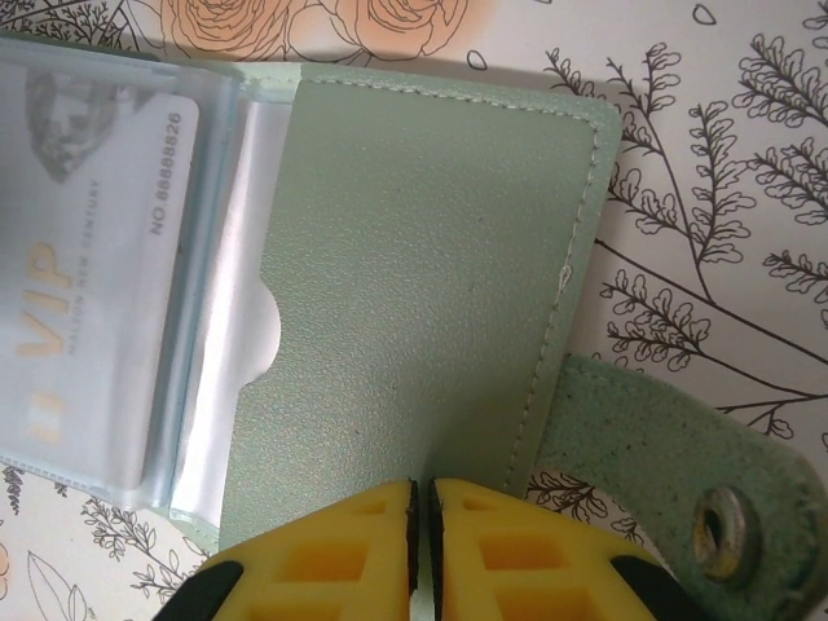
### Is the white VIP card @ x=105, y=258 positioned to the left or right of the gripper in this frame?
left

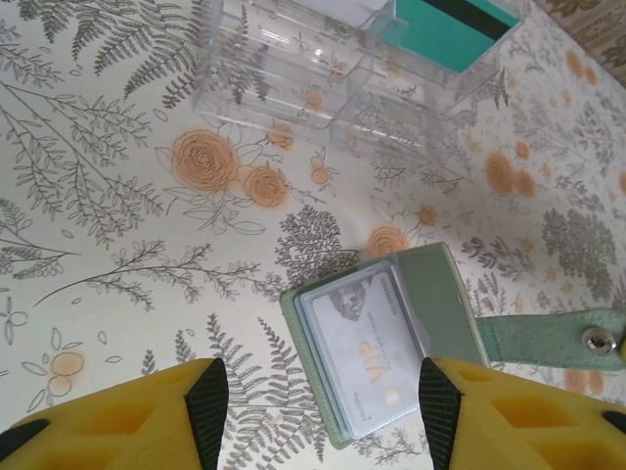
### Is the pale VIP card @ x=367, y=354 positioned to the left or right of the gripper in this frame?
right

